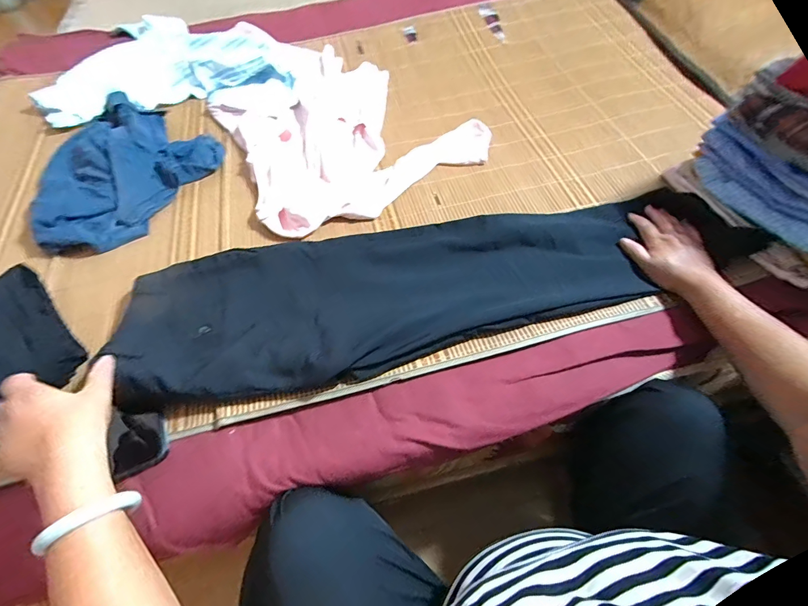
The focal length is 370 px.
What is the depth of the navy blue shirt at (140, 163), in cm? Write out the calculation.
Edges: (163, 115), (37, 245)
Real size ≈ 34.3 cm
Apparent size = √((163 − 37)² + (245 − 115)²) = 181 px
Depth = focal length × real size ÷ apparent size = 370 × 34.3 ÷ 181 = 70.1 cm
